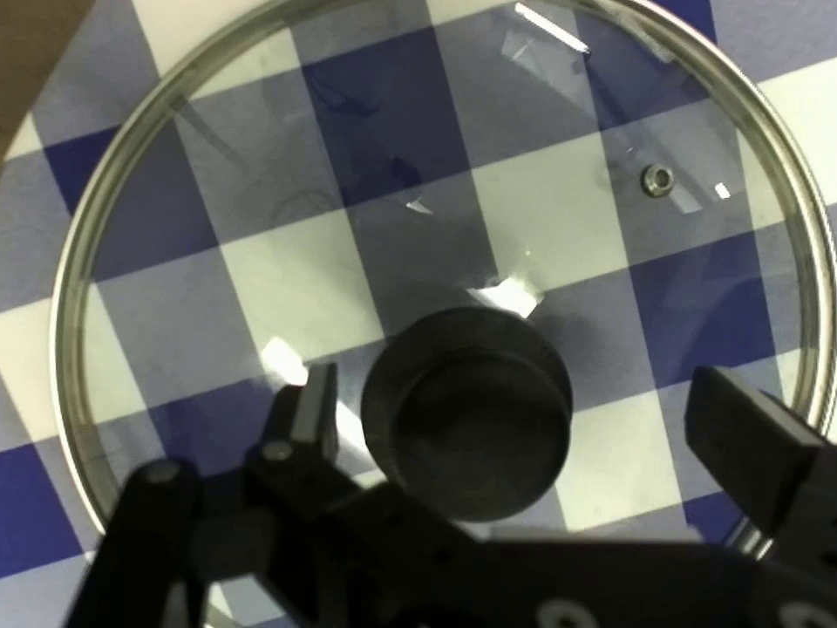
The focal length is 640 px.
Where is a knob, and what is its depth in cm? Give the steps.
Location: (471, 418)
Opposite edges: (384, 351), (561, 469)
Span in the image = √((561 − 384)² + (469 − 351)²) = 213 px
Actual span ≈ 5.4 cm
Distance = focal length × actual span / span in the image = 640 × 5.4 / 213 = 16.2 cm
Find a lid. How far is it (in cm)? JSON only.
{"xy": [432, 254], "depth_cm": 19.7}
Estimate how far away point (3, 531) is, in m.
0.217
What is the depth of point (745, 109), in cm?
18.6
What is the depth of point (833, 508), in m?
0.096
